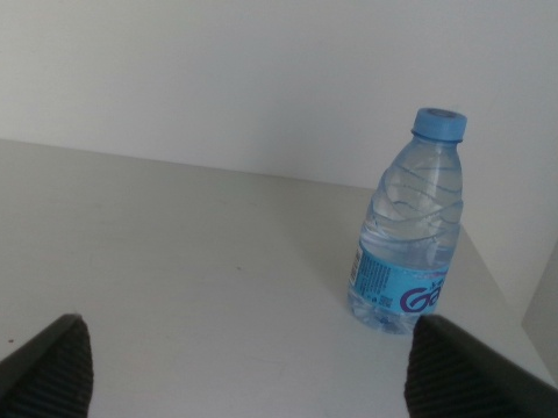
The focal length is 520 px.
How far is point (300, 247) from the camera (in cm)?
49.9
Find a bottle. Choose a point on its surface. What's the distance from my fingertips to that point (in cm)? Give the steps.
Where the fingertips would meet: pixel (250, 353), depth ≈ 11.9 cm
Bottle: pixel (409, 231), depth ≈ 35.0 cm
Forward = object depth - fingertip depth = 35.0 - 11.9 = 23.1 cm
Right of the fingertips ≈ 12.0 cm
Down from the fingertips ≈ -1.9 cm
Straight-line distance = √(forward² + right² + down²) = √(23.1² + 12.0² + (-1.9)²) = 26.1 cm
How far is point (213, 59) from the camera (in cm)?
59.0
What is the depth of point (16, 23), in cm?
59.6
